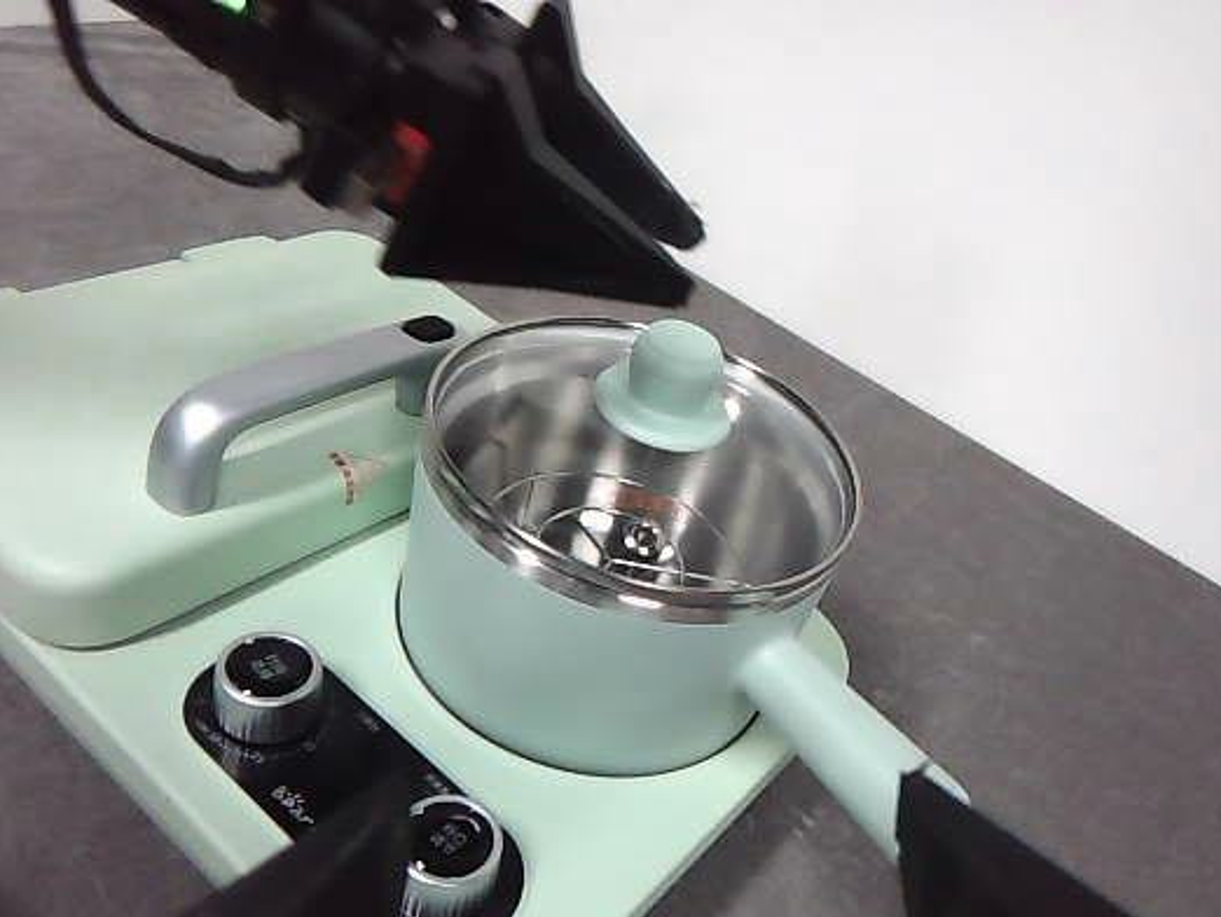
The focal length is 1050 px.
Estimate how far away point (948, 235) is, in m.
0.721
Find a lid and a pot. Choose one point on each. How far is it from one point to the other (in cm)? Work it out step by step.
Lid: pixel (625, 462), depth ≈ 36.5 cm
Pot: pixel (709, 469), depth ≈ 38.0 cm
Offset across the image ≈ 3.0 cm
Depth offset = 38.0 − 36.5 = 1.5 cm
Total distance = √(offset across the image² + depth offset²) = √(3.0² + 1.5²) = 3.4 cm
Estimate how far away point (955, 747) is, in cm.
51.6
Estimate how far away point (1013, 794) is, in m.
0.502
